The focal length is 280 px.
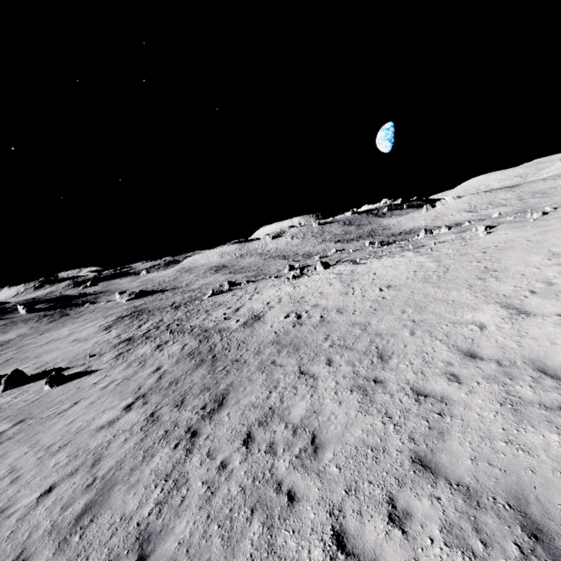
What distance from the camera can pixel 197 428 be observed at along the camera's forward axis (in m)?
8.89

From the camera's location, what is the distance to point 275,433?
771 cm

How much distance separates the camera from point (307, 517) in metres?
5.24

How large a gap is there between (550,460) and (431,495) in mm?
2136

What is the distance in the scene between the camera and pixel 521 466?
195 inches

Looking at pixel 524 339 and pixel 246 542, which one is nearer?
pixel 246 542

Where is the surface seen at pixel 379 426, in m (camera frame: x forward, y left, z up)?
(6.81, -2.42, -3.54)

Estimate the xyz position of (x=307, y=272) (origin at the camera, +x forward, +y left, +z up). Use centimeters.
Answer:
(3591, -342, 107)

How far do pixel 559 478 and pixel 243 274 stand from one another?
59.6m

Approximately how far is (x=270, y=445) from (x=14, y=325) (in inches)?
3228

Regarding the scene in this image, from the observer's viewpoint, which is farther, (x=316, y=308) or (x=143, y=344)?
(x=143, y=344)

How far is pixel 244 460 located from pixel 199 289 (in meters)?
50.0

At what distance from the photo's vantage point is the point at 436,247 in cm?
2141

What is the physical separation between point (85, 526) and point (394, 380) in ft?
27.7

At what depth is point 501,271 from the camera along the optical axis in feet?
41.6

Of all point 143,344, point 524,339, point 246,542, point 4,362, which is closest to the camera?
point 246,542

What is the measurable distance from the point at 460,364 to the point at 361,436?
3746 mm

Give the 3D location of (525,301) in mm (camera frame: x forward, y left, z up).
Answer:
(9773, -8536, -748)

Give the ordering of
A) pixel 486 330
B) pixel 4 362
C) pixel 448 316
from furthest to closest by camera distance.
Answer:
pixel 4 362, pixel 448 316, pixel 486 330

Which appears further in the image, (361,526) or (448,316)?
(448,316)

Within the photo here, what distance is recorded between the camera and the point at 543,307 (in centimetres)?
913

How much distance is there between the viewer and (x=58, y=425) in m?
11.7

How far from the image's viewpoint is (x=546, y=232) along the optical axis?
14477mm
